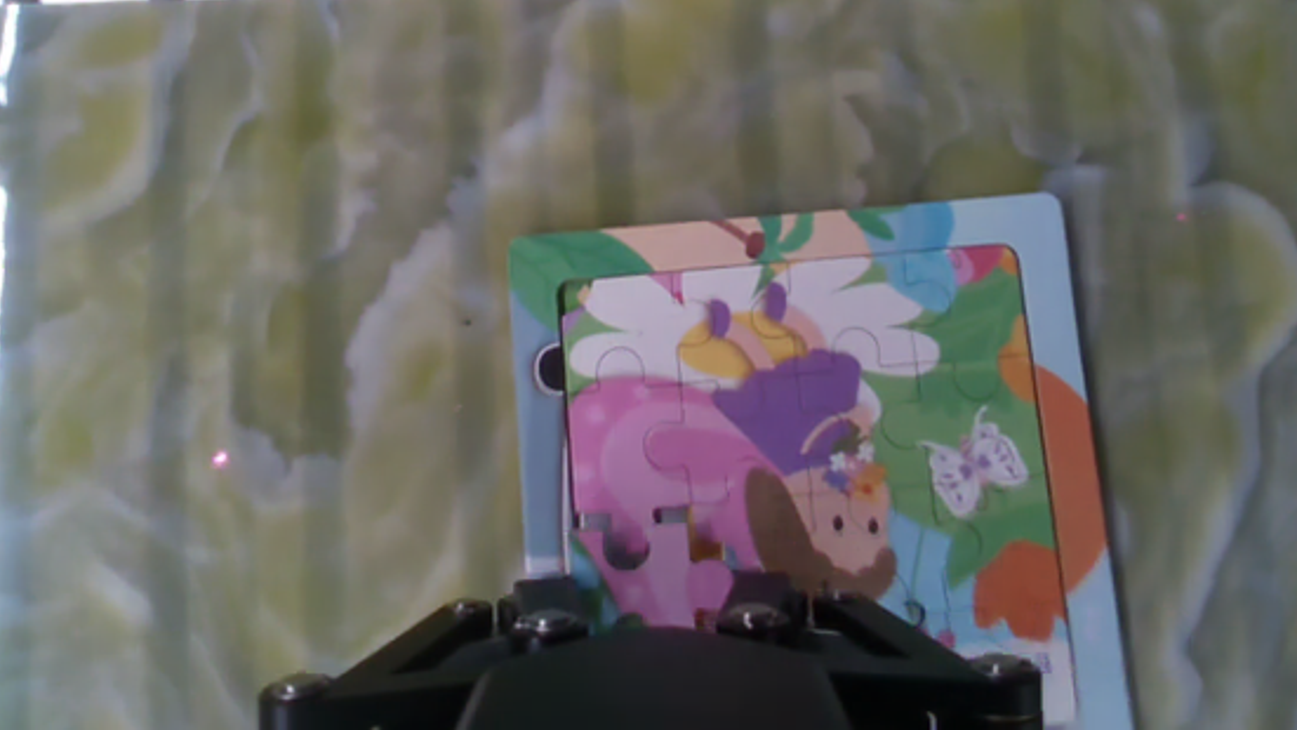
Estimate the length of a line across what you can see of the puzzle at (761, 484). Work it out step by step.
Actual size ~ 14.4 cm
Edges: (530, 503), (1093, 459)
Size in the image = sqrt((1093 - 530)**2 + (503 - 459)**2) = 565 px
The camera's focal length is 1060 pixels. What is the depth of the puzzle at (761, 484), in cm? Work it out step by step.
Depth = focal length * actual size / size in the image = 1060 * 14.4 / 565 = 27.0 cm
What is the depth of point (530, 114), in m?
0.29
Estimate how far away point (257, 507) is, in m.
0.28
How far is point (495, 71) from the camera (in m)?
0.29
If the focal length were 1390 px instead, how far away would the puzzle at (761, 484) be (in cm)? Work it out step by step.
Depth = focal length * actual size / size in the image = 1390 * 14.4 / 565 = 35.4 cm
